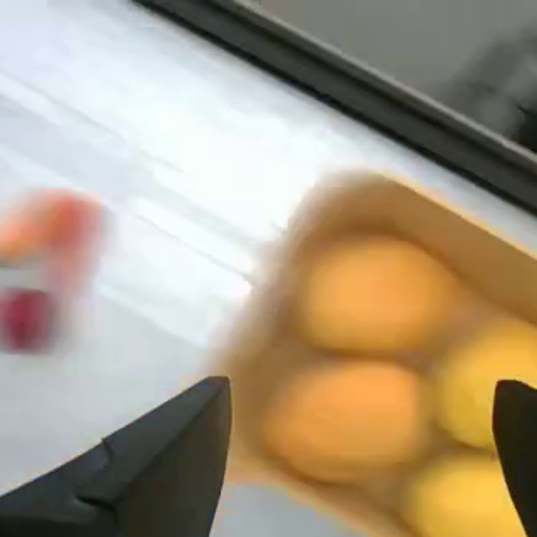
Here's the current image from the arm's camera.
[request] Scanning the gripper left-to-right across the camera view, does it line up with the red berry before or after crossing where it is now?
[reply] before
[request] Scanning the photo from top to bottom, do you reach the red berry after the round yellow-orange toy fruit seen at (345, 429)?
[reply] no
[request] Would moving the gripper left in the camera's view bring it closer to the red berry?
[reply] yes
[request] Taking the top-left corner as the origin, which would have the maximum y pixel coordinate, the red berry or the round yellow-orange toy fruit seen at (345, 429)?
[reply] the round yellow-orange toy fruit
